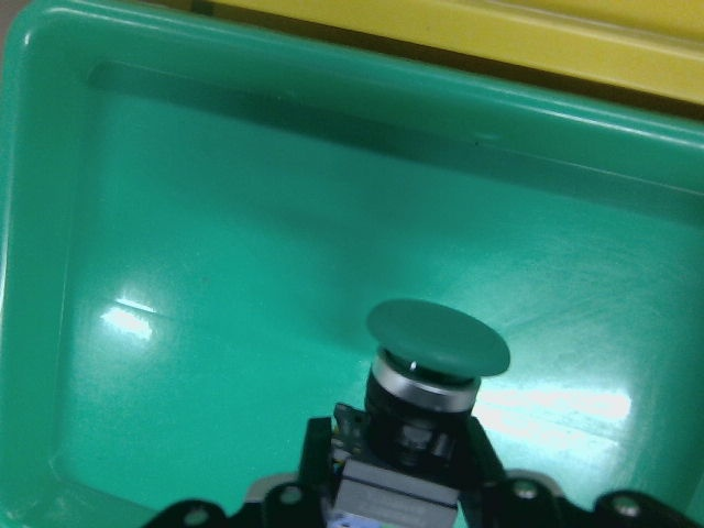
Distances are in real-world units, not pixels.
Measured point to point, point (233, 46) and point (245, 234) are 0.08 m apart.
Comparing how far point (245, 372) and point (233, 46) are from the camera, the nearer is point (233, 46).
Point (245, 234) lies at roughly 0.23 m from the camera.
